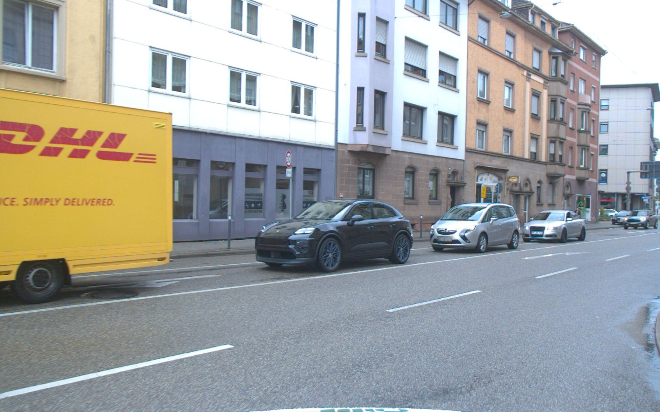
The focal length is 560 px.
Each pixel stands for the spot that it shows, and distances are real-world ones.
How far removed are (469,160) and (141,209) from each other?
28.6m

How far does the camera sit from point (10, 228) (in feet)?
24.0

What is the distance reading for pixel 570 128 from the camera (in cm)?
4937

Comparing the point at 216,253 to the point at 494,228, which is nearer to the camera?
the point at 216,253

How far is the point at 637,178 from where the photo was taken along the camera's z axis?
253 feet

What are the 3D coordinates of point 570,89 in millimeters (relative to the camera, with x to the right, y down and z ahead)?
(20843, -9563, 49242)

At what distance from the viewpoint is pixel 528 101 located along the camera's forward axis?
138ft

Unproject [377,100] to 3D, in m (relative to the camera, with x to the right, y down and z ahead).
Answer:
(2.16, -4.94, 28.13)

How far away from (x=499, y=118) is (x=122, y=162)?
110ft

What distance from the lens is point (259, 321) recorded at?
23.4 feet

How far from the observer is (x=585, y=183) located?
53084 mm

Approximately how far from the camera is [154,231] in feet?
29.9

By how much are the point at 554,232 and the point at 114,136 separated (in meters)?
21.0

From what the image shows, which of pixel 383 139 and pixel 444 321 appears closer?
pixel 444 321

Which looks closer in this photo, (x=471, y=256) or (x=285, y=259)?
(x=285, y=259)

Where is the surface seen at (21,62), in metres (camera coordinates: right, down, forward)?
(-8.80, -3.75, 15.56)

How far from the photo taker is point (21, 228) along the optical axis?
7404 millimetres

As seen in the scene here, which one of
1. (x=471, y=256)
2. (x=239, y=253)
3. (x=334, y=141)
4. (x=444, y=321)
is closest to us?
(x=444, y=321)

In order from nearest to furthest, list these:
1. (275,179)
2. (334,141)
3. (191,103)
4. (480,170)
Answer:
(191,103)
(275,179)
(334,141)
(480,170)

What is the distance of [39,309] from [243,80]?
14.5 metres

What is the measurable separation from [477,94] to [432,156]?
6857mm

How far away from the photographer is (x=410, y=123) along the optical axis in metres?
30.1

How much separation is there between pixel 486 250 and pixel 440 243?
5.80 feet
